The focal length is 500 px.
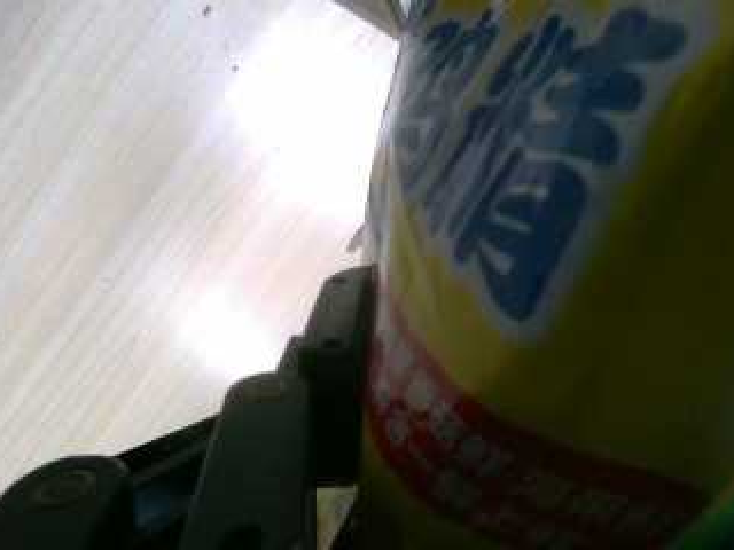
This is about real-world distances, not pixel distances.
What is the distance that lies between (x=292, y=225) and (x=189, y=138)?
0.339 ft

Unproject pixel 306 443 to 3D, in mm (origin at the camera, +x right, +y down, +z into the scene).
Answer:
(-8, 24, 71)

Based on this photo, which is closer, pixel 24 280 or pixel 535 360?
pixel 535 360

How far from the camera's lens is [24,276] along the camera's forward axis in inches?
8.39

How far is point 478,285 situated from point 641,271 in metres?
0.017

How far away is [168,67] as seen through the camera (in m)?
0.210

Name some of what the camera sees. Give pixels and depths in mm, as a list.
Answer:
- bag (627,262): 47 mm

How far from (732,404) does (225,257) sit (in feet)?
0.918

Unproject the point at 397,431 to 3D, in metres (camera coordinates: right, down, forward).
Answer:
(0.004, 0.022, 0.068)

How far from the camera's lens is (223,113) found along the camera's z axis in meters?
0.247

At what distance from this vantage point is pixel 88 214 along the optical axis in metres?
0.219

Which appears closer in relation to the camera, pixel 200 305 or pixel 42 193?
pixel 42 193

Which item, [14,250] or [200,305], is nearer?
[14,250]

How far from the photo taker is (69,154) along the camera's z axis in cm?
20.0

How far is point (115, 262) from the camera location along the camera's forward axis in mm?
243

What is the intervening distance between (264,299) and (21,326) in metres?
0.150

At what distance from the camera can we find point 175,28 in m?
0.200

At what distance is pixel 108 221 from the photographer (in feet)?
0.749
